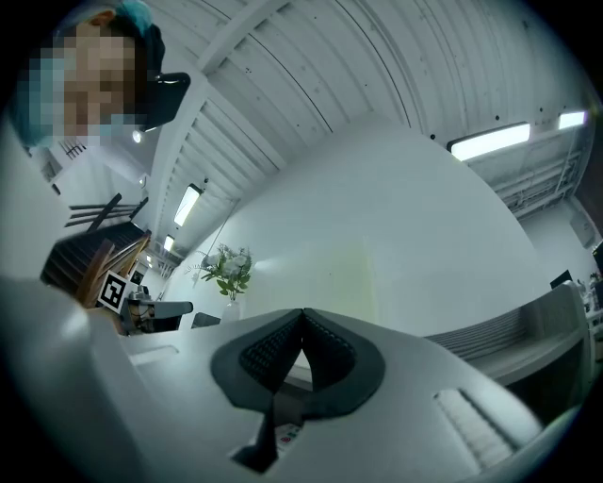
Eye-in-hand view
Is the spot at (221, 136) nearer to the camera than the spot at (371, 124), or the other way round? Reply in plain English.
The spot at (371, 124), by the look of it.
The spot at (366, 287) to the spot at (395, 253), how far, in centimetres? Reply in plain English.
It comes to 10.1 cm.
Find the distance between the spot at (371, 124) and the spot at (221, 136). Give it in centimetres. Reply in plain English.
Straight line: 156.2 cm.
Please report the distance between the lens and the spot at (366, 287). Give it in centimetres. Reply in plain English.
29.1 cm.
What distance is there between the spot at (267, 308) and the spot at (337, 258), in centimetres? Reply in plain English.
It comes to 28.1 cm.
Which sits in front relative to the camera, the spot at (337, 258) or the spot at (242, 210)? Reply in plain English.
The spot at (337, 258) is nearer the lens.
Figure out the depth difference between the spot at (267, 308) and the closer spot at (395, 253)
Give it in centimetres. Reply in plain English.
About 14.1 cm.
